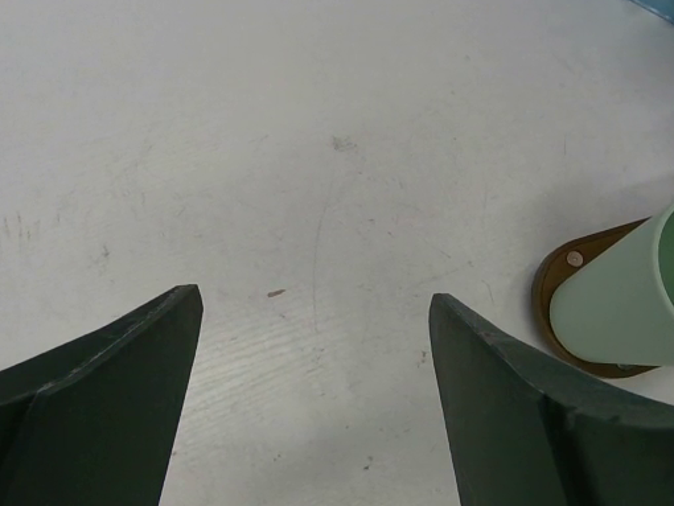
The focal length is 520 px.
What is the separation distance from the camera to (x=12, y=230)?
363 mm

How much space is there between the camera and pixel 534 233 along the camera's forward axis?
403 mm

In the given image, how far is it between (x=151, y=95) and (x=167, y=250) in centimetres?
12.9

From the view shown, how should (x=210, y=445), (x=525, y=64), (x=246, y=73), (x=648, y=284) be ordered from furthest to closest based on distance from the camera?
1. (x=525, y=64)
2. (x=246, y=73)
3. (x=210, y=445)
4. (x=648, y=284)

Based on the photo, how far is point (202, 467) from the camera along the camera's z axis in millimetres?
334

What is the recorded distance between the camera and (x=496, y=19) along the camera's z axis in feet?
1.50

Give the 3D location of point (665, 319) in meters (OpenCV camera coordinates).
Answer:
(0.148, 0.030, 0.234)

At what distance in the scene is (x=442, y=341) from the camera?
0.13 meters

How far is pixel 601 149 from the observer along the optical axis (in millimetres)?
430

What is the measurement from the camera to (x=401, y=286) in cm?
38.0

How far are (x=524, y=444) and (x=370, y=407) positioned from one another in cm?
28.8

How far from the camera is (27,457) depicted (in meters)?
0.07

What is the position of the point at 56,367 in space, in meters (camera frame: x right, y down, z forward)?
(-0.047, 0.019, 0.086)

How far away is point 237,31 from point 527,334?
13.15 inches

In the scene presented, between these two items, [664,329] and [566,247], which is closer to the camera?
[664,329]

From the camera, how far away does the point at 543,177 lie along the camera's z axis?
418 mm

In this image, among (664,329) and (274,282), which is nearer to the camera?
(664,329)

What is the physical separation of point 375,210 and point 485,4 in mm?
227

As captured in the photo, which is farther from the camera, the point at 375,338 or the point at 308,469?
the point at 375,338

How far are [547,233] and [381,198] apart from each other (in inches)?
5.22

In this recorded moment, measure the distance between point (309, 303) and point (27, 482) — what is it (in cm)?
30.4

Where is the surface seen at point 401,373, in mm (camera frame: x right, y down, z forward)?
(44, 83, 363)

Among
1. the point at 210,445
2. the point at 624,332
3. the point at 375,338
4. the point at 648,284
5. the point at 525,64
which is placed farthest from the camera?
the point at 525,64
